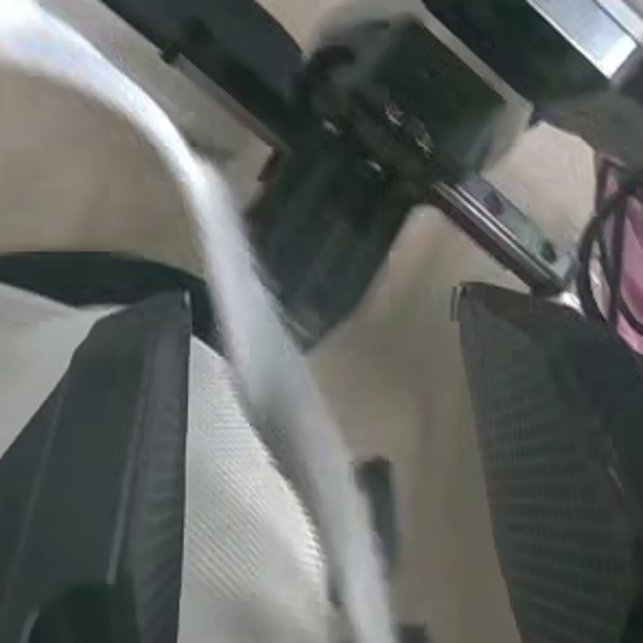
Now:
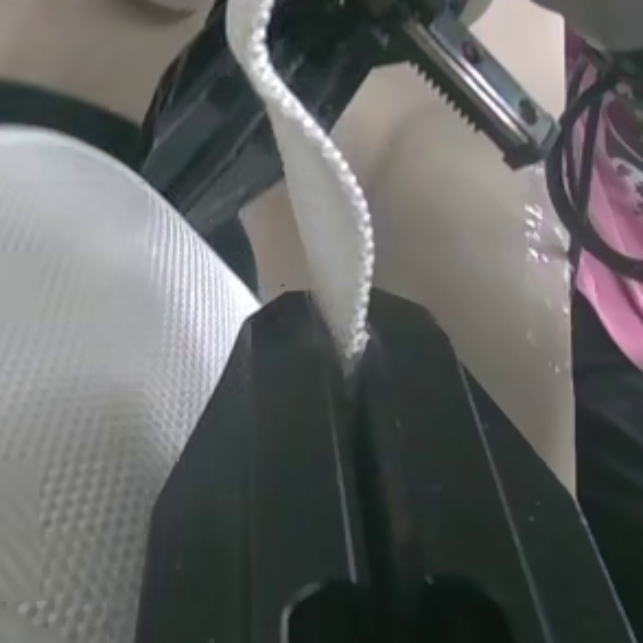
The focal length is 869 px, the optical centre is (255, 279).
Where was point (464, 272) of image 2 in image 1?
hidden
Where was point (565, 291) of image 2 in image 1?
hidden
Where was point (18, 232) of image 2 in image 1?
hidden
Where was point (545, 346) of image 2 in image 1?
hidden
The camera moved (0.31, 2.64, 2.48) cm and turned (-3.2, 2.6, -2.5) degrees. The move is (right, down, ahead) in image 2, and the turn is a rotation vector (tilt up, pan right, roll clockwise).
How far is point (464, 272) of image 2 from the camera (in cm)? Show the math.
Match in image 1: hidden, so can't triangulate
Depth by eye ≈ 32.1 cm
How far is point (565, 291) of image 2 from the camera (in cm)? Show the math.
Match in image 1: hidden, so can't triangulate
Depth by eye ≈ 36.6 cm
